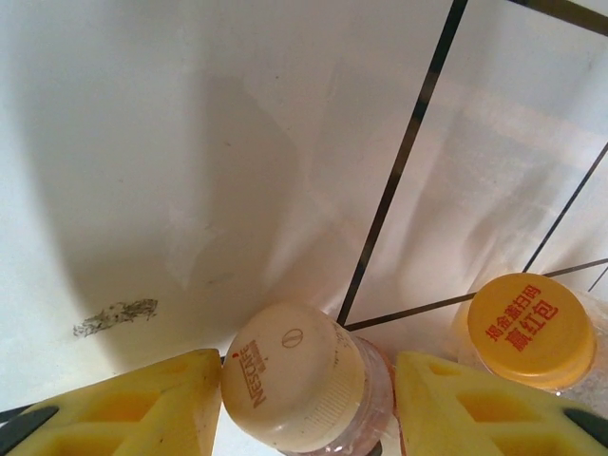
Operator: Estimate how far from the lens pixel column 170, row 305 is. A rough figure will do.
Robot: approx. 3 in
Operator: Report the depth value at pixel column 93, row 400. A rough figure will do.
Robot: approx. 3 in
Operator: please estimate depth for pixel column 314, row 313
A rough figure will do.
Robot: approx. 3 in
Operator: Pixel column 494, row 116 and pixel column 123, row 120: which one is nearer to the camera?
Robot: pixel column 123, row 120
